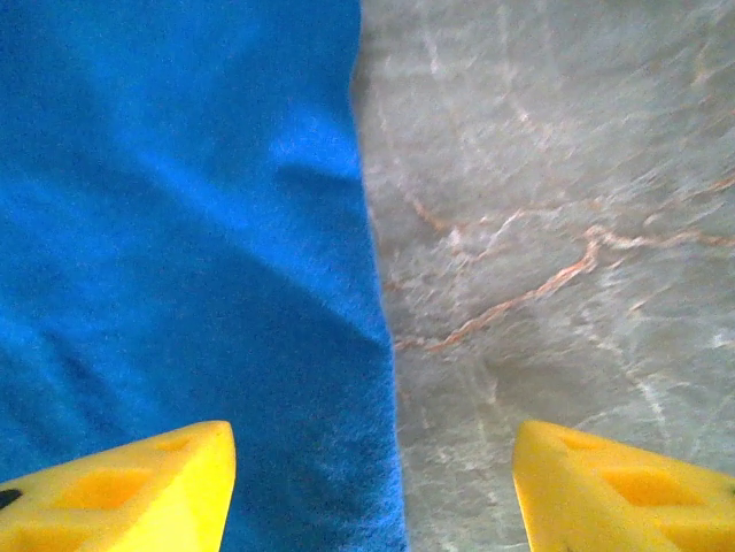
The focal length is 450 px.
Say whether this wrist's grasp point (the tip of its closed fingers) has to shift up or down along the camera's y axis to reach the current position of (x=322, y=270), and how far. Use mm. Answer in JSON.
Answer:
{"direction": "up", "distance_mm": 36}

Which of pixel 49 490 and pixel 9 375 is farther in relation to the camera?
pixel 9 375

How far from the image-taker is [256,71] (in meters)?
0.104

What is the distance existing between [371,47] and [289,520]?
121mm

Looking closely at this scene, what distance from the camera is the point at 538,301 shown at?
11.1cm

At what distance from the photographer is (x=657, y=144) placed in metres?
0.105

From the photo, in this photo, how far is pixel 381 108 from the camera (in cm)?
10.8

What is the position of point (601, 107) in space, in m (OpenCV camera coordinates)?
(0.054, -0.039, 0.105)

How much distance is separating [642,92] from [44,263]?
15.2cm

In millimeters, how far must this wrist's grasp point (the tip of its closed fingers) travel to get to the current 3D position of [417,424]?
26

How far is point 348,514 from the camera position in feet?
0.381

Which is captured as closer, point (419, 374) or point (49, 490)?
point (49, 490)

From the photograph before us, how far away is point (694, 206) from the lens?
0.106 metres

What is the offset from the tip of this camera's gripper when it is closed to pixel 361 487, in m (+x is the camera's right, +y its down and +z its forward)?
(-0.003, 0.020, 0.022)

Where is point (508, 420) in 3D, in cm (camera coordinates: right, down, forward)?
(3.5, 3.8, 11.4)

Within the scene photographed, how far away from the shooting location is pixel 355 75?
108 millimetres

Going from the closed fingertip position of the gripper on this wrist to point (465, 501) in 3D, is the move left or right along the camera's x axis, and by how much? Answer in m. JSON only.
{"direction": "right", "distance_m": 0.024}

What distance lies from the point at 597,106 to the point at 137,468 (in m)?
0.119

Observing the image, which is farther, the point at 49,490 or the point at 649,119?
the point at 649,119

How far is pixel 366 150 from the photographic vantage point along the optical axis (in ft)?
0.359

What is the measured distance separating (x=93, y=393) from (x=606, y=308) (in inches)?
5.22

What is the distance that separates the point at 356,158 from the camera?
0.108m

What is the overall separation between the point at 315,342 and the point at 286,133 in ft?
0.167

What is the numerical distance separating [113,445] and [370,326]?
2.92 inches

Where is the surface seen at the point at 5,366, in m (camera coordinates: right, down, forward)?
(-0.094, 0.024, 0.114)
